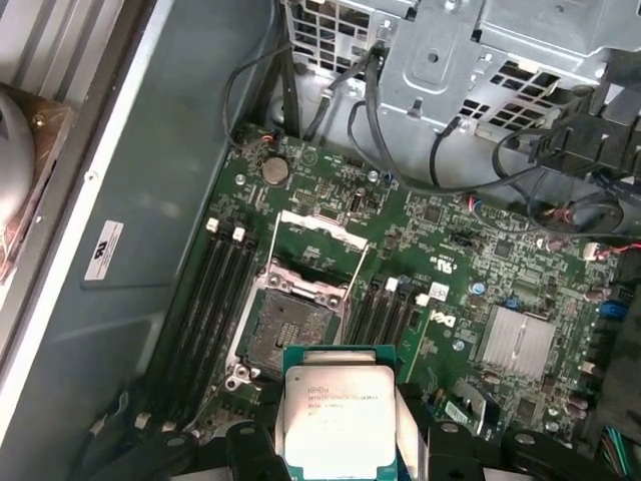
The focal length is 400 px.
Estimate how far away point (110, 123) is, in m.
0.155
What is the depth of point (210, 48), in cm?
22.6
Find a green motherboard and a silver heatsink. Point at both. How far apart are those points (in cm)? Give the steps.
Green motherboard: at (455, 273), depth ≈ 29.6 cm
Silver heatsink: at (517, 340), depth ≈ 28.3 cm
Difference in the image plane ≈ 6.2 cm
Depth difference = 29.6 - 28.3 = 1.3 cm
Total distance = √(difference in the image plane² + depth difference²) = √(6.2² + 1.3²) = 6.3 cm
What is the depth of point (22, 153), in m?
0.310
